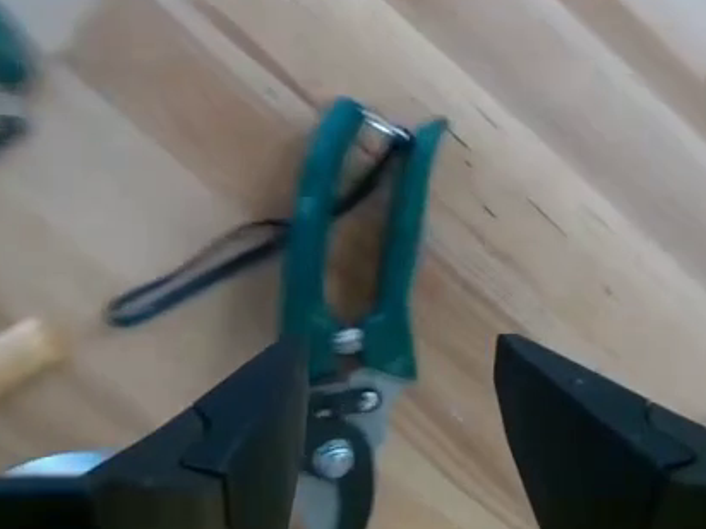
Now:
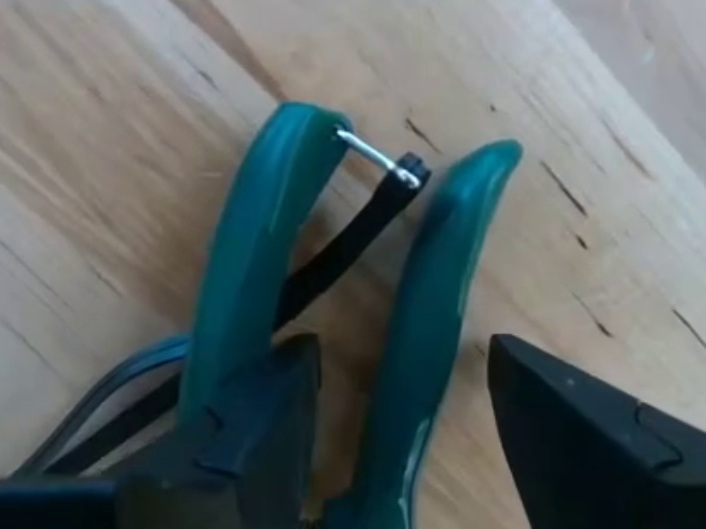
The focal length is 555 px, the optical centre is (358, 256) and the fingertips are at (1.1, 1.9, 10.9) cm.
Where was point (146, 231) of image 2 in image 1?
[242, 172]
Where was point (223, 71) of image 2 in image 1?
[278, 89]
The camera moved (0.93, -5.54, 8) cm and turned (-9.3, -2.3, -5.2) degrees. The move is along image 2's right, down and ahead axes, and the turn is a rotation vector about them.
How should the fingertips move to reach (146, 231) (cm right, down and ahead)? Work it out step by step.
Match in image 1: (242, 172)
Lens distortion: small
With the camera's turn undone = (242, 172) rotated by (9.3, 2.3, 5.2) degrees = (273, 68)
Shift in y = 68 - 231 = -163 px
Pixels from centre = 68 - 256 = -188 px
Depth = (focal length * move down - pixels from centre * move ahead) / shift = (555 * (-5.54) - (-188) * 8) / (-163) = (-3074.7 - (-1504)) / (-163) = -1570.7 / (-163) = 9.6 cm
Right of the camera = (x - centre x) * depth / focal length = (146 - 358) * 9.6 / 555 = -3.7 cm
Down from the camera = (y - centre y) * depth / focal length = (231 - 256) * 9.6 / 555 = -0.4 cm
From the fingertips = (right, down, depth) - fingertips = (-3.7, -0.4, 9.6) - (1.1, 1.9, 10.9) = (-4.8, -2.3, -1.3) cm
Between the fingers? no
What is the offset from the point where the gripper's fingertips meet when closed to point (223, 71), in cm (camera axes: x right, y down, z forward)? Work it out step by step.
Match in image 1: (278, 89)
Lens distortion: small
With the camera's turn undone = (278, 89) rotated by (9.3, 2.3, 5.2) degrees = (317, -20)
Shift in x = 317 - 223 = 94 px
Pixels from centre = 317 - 358 = -41 px
Depth = (focal length * move right - pixels from centre * move ahead) / shift = (555 * 0.93 - (-41) * 8) / 94 = (516.15 - (-328)) / 94 = 844.15 / 94 = 9.0 cm
Right of the camera = (x - centre x) * depth / focal length = (223 - 358) * 9.0 / 555 = -2.2 cm
Down from the camera = (y - centre y) * depth / focal length = (71 - 256) * 9.0 / 555 = -3.0 cm
From the fingertips = (right, down, depth) - fingertips = (-2.2, -3.0, 9.0) - (1.1, 1.9, 10.9) = (-3.3, -4.9, -1.9) cm
Between the fingers? no
